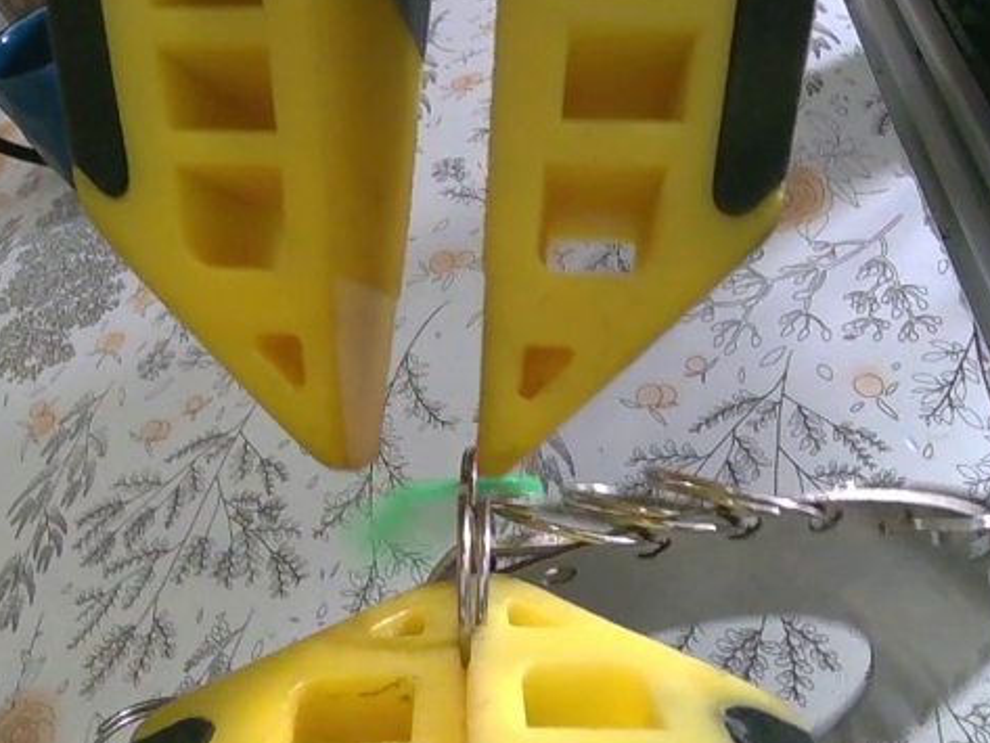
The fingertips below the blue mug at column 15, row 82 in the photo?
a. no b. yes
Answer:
b
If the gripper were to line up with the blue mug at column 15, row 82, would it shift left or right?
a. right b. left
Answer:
b
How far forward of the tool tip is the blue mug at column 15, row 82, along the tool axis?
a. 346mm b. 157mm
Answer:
a
